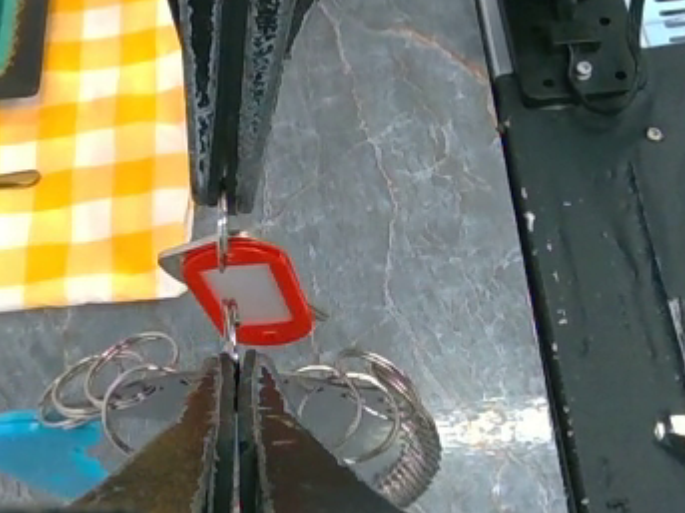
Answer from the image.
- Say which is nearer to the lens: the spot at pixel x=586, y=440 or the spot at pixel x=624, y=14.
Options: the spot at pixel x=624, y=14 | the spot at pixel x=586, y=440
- the spot at pixel x=586, y=440
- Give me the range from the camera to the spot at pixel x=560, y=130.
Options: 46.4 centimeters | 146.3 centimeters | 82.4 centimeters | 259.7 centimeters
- 46.4 centimeters
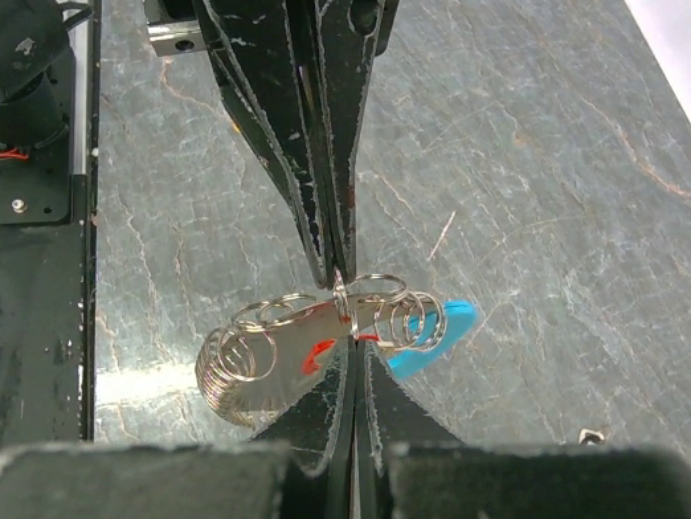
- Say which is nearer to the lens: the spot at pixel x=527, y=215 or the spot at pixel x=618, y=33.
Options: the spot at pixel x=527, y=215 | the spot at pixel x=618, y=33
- the spot at pixel x=527, y=215
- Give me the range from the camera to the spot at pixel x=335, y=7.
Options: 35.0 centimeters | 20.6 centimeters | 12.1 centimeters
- 12.1 centimeters
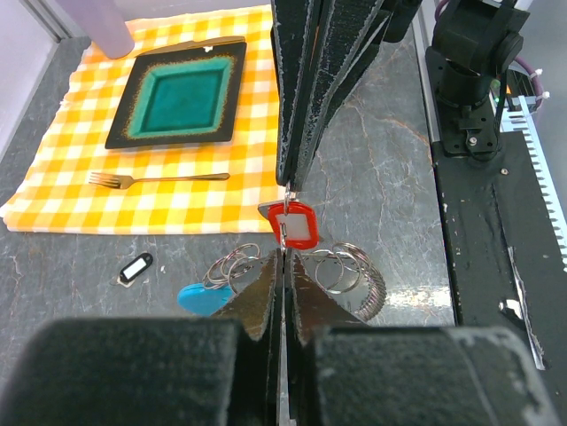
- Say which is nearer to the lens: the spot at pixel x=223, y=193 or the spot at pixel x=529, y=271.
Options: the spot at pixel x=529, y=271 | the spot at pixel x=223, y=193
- the spot at pixel x=529, y=271
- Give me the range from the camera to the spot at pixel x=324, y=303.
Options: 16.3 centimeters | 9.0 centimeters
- 9.0 centimeters
